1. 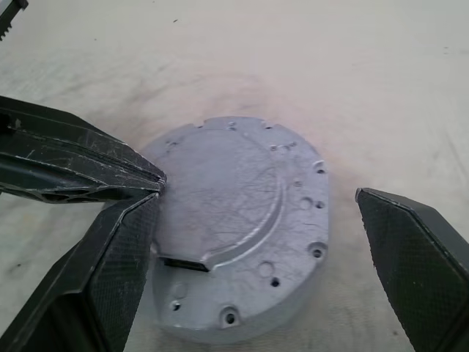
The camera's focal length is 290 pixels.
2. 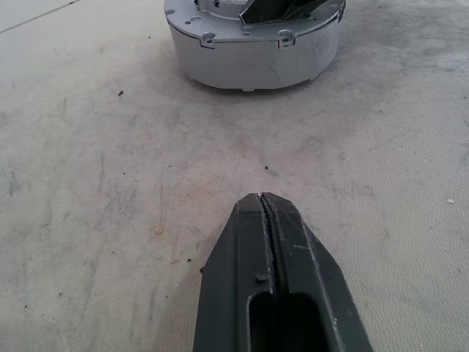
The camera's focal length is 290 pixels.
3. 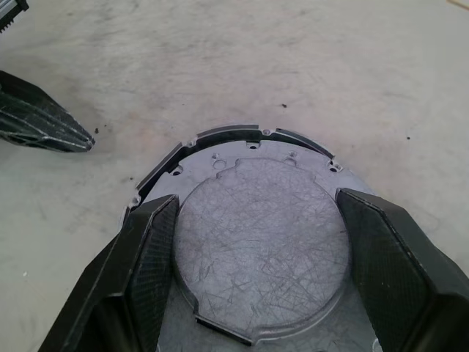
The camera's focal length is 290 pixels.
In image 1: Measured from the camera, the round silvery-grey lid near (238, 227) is 9.6 centimeters away.
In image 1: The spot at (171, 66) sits 24.8 centimeters from the camera.
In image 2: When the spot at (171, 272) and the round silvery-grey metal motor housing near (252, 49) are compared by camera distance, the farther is the round silvery-grey metal motor housing near (252, 49).
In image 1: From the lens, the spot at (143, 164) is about 10.5 centimeters away.
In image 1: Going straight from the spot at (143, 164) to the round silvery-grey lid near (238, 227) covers 4.1 centimeters.
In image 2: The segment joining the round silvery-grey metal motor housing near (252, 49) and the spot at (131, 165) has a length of 6.7 centimeters.
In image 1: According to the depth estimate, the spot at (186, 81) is 22.8 centimeters from the camera.
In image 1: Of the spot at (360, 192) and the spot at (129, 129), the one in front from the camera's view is the spot at (360, 192).
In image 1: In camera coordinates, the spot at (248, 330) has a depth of 9.0 centimeters.
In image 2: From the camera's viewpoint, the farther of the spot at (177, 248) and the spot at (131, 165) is the spot at (131, 165).
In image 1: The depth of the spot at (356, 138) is 16.5 centimeters.
